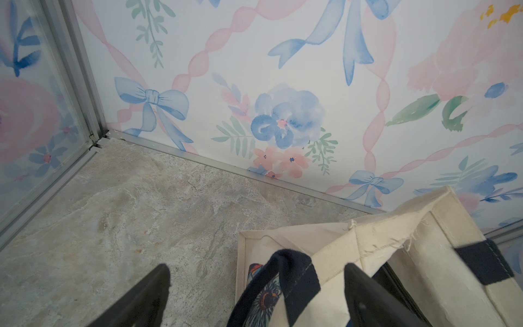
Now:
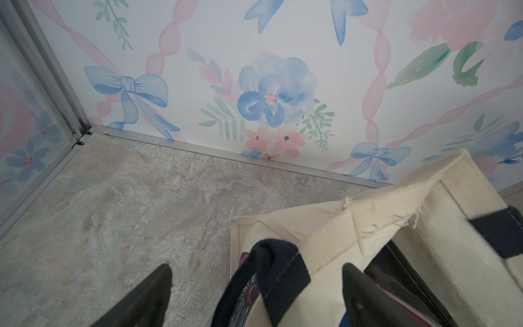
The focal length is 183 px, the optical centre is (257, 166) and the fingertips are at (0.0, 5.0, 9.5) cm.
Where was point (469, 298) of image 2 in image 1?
[455, 320]
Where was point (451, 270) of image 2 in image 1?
[439, 294]
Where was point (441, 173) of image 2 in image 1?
[431, 205]
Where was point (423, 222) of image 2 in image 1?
[415, 248]
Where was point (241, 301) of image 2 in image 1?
[255, 306]
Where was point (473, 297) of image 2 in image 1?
[458, 320]
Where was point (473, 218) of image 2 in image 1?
[457, 247]
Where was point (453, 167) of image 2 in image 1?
[441, 201]
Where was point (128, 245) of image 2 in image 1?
[140, 249]
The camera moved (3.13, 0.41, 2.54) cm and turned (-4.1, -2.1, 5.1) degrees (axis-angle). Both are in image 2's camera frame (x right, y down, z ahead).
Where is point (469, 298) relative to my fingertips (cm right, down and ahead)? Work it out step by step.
In image 1: (455, 320)
Lens distortion: small, but non-square pixels can throw off triangulation
Depth by eye ~ 17.9 cm
Right of the camera ~ 20.8 cm
Down from the camera ~ 12.1 cm
From the fingertips = (right, down, depth) - fingertips = (20.8, 12.1, 17.9) - (0.0, 5.0, 9.5) = (20.8, 7.1, 8.4) cm
Between the fingers? no
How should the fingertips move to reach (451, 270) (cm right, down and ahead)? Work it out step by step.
In image 1: (439, 294)
Lens distortion: small
With the camera's turn undone = (439, 294) rotated by (4.1, 2.1, -5.1) degrees = (455, 263)
Parallax in y = 263 - 270 = -7 px, too small to triangulate
Depth by eye ~ 18.9 cm
Right of the camera ~ 20.1 cm
Down from the camera ~ 10.0 cm
From the fingertips = (right, down, depth) - fingertips = (20.1, 10.0, 18.9) - (0.0, 5.0, 9.5) = (20.1, 5.0, 9.4) cm
Between the fingers? no
